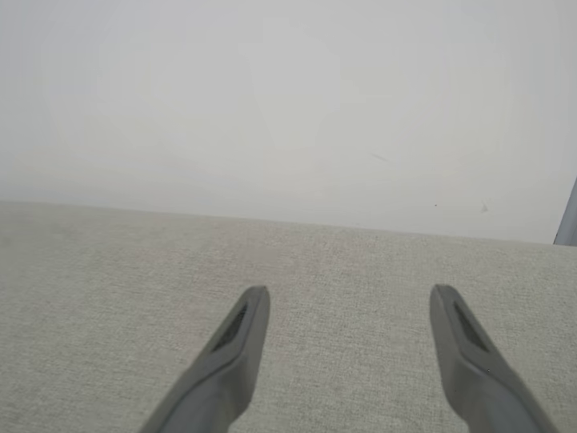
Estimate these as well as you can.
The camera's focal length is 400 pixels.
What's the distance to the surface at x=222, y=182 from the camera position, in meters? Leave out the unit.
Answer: 0.61
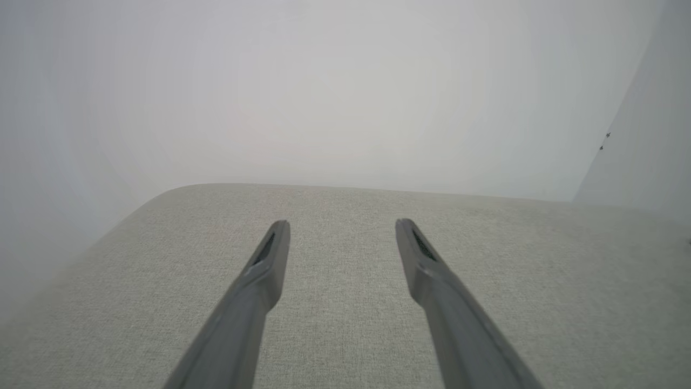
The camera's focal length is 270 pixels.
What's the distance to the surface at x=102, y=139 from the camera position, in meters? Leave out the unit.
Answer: 0.62
